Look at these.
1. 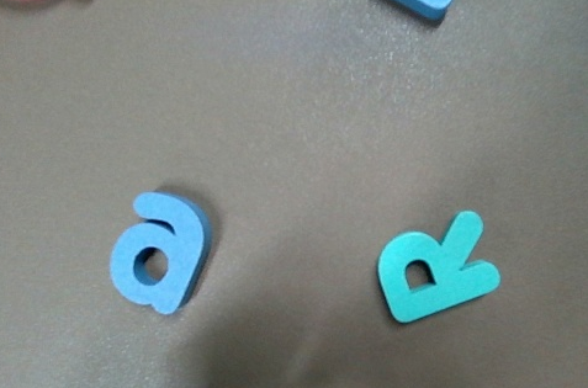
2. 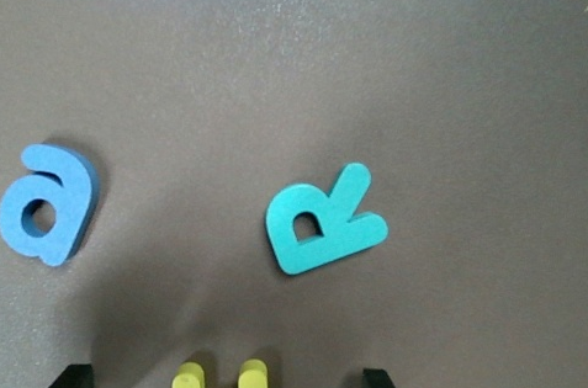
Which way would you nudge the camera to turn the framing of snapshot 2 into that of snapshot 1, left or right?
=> Left
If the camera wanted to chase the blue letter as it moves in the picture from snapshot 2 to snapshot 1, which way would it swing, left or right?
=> Right
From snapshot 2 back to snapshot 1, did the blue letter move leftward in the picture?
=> No
